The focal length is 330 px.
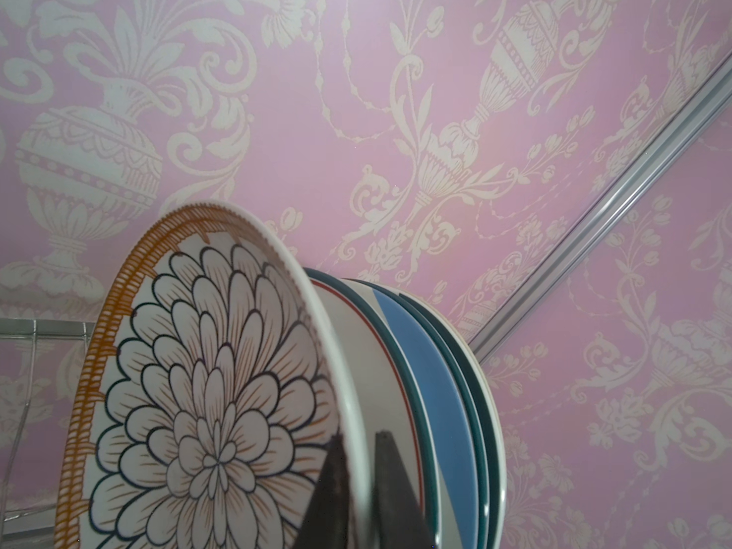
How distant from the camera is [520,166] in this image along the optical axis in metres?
0.423

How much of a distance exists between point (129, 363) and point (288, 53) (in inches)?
8.83

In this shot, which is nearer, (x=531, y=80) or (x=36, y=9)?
(x=36, y=9)

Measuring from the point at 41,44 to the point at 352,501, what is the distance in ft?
0.924

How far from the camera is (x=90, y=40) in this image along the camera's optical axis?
0.645 feet

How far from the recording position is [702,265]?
46.8cm

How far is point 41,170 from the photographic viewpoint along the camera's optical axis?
222mm

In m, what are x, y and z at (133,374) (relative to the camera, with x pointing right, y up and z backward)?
(-0.131, -0.052, -0.188)

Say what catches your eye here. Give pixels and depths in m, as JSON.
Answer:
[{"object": "petal-patterned plate", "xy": [212, 423], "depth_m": 0.167}]

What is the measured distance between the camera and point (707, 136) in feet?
1.614

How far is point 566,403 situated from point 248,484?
21.57 inches

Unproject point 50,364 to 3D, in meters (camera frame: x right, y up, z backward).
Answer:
(-0.288, -0.076, -0.302)

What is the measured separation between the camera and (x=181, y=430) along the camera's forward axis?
0.180 metres

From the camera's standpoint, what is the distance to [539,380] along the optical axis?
57.5cm

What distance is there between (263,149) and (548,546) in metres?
0.642

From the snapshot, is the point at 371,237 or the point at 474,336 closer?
the point at 371,237

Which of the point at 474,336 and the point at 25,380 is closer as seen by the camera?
the point at 25,380

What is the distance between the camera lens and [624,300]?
1.702 feet
